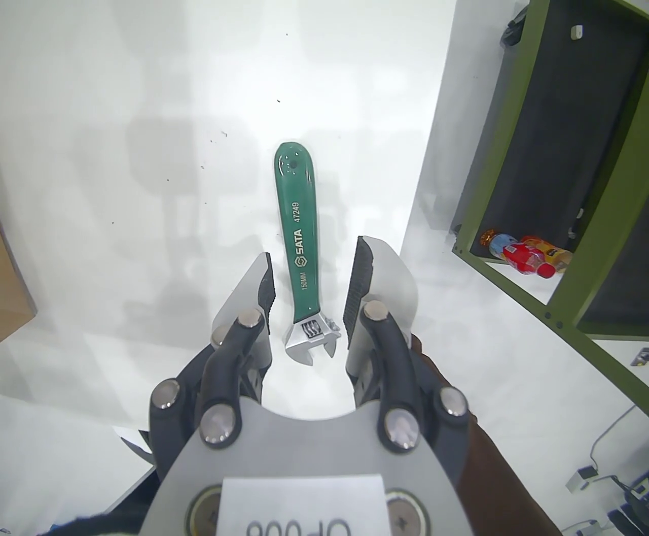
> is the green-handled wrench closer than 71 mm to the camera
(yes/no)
No.
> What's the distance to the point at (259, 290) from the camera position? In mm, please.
Approx. 103 mm.
